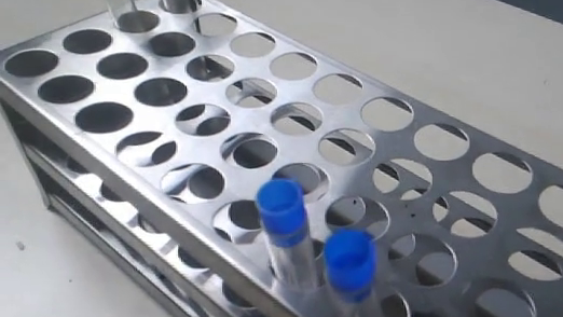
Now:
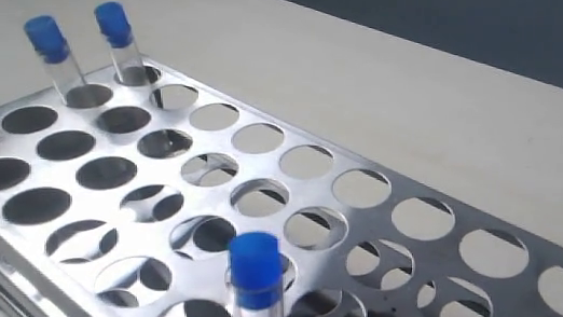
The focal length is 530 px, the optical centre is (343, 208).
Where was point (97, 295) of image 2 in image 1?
[164, 194]
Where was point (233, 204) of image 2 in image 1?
[273, 123]
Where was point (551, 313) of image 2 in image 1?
[548, 222]
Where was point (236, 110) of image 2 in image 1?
[273, 39]
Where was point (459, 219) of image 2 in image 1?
[473, 143]
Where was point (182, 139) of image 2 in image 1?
[225, 64]
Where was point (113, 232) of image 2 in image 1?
[172, 143]
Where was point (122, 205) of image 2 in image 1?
[177, 120]
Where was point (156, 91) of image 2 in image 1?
[197, 19]
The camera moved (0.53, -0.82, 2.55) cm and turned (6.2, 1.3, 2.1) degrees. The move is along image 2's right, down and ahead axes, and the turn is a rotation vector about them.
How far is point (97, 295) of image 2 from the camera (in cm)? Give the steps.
Match in image 1: (164, 194)
Lens distortion: small
With the camera's turn undone = (164, 194) rotated by (-6.2, -1.3, -2.1) degrees = (150, 258)
Shift in x = 150 - 97 = 53 px
Pixels from centre = 150 - 343 = -193 px
Depth = (focal length · move right - pixels from centre · move ahead) / shift = (530 · 0.53 - (-193) · 2.55) / 53 = (280.9 - (-492.15)) / 53 = 773.05 / 53 = 14.6 cm
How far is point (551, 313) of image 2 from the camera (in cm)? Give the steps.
Match in image 1: (548, 222)
Lens distortion: small
With the camera's turn undone = (548, 222) rotated by (-6.2, -1.3, -2.1) degrees = (537, 272)
Shift in y = 272 - 313 = -41 px
Pixels from centre = 272 - 208 = 64 px
Depth = (focal length · move down - pixels from centre · move ahead) / shift = (530 · (-0.82) - 64 · 2.55) / (-41) = (-434.6 - 163.2) / (-41) = -597.8 / (-41) = 14.6 cm
